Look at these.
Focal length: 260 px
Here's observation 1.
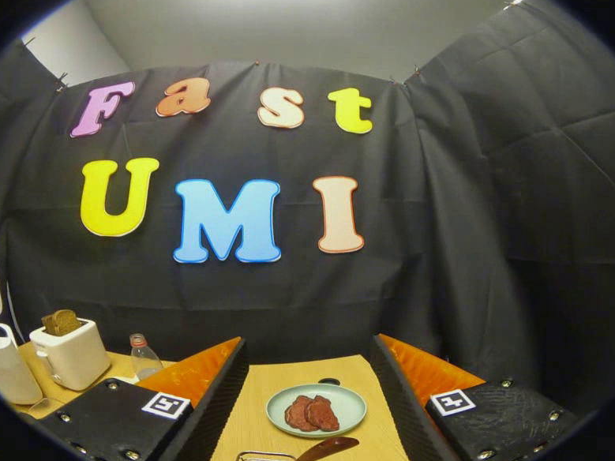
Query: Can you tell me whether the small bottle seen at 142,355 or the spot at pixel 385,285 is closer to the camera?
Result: small bottle seen at 142,355
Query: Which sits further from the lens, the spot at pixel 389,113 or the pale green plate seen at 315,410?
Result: spot at pixel 389,113
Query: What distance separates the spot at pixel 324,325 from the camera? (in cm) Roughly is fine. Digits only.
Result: 76
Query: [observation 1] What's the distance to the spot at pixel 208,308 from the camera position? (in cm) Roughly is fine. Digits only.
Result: 71
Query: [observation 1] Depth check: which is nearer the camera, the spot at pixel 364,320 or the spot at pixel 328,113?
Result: spot at pixel 364,320
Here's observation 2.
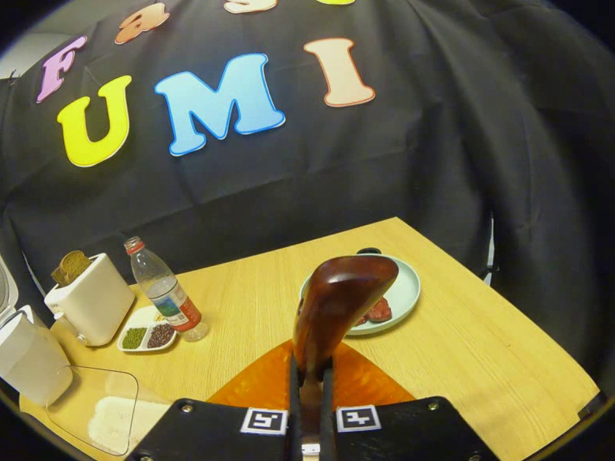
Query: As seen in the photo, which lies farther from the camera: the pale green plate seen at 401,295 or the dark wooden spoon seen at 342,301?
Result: pale green plate
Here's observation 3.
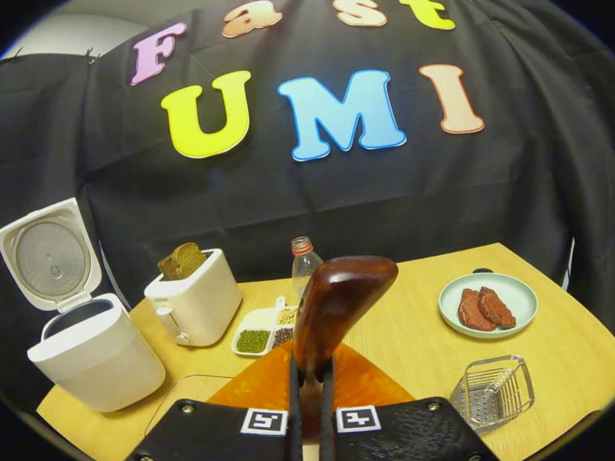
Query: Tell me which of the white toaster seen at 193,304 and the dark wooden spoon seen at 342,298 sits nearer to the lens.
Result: dark wooden spoon
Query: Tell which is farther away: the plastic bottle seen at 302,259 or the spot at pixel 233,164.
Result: spot at pixel 233,164
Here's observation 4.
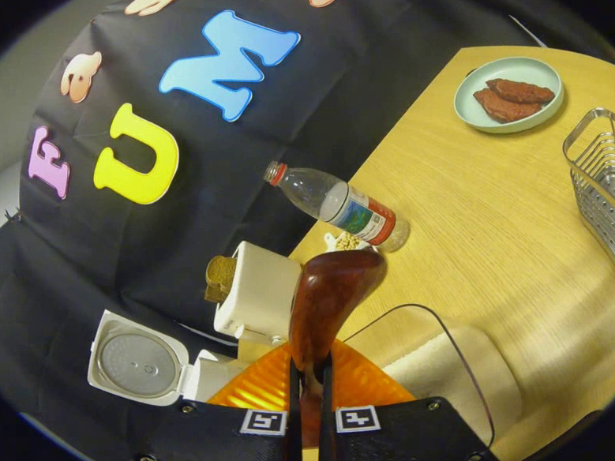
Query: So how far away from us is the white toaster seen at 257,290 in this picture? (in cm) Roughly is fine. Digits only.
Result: 44
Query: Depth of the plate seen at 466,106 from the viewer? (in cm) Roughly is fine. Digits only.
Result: 32
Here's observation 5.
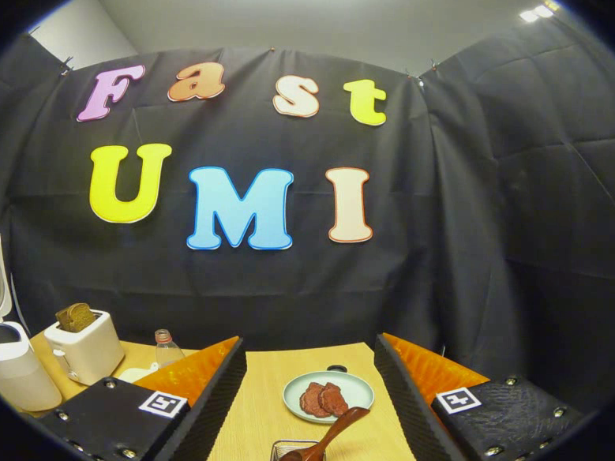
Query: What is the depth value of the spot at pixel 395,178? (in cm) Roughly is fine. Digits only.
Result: 94
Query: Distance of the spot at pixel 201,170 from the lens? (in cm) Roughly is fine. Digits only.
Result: 76
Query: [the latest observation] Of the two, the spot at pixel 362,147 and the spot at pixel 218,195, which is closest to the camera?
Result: spot at pixel 218,195
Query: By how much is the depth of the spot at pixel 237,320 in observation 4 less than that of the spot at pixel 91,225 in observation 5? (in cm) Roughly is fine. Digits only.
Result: 24
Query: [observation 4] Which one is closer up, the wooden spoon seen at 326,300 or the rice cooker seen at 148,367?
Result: wooden spoon
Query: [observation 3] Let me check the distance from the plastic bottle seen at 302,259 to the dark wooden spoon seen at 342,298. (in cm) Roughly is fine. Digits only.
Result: 30
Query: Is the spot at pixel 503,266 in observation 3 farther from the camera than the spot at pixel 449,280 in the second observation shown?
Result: Yes.
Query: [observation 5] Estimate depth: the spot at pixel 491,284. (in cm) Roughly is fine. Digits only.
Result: 64
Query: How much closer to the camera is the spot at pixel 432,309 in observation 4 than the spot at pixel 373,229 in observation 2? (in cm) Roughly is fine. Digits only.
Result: 35
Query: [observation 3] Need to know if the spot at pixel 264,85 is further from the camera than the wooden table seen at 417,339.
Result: Yes.
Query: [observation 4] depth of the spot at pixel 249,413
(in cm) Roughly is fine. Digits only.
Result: 6
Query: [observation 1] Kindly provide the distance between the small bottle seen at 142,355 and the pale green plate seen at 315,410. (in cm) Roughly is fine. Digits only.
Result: 33
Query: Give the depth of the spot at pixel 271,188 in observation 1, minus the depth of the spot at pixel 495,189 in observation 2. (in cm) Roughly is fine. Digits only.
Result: 29
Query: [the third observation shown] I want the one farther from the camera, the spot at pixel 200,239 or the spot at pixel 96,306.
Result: spot at pixel 200,239
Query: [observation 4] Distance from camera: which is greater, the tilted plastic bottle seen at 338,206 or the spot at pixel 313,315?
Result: tilted plastic bottle seen at 338,206
